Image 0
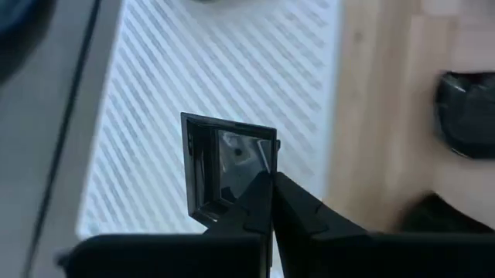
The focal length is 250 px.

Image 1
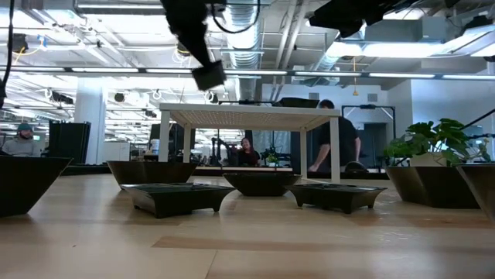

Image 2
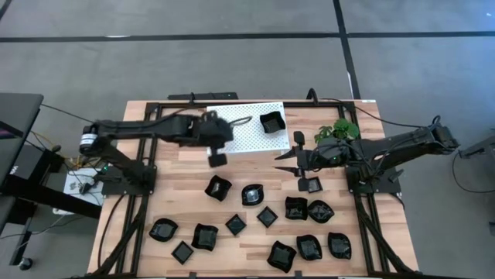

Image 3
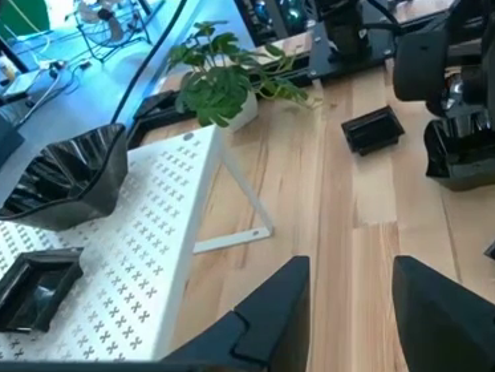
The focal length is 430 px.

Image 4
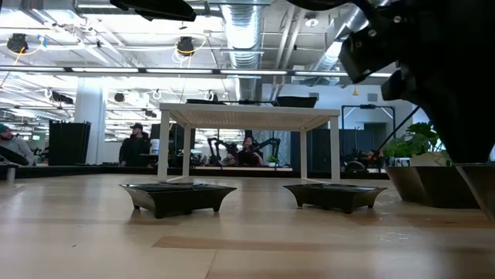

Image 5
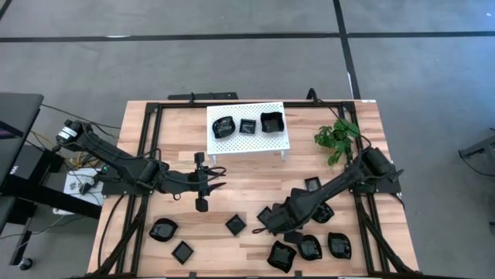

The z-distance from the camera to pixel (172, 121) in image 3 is 72.1 centimeters.
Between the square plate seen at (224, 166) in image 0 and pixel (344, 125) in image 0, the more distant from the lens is pixel (344, 125) in image 0.
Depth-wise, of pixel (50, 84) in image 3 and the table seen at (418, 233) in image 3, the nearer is the table seen at (418, 233) in image 3.
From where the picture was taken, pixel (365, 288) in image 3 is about 35.3 centimeters away.
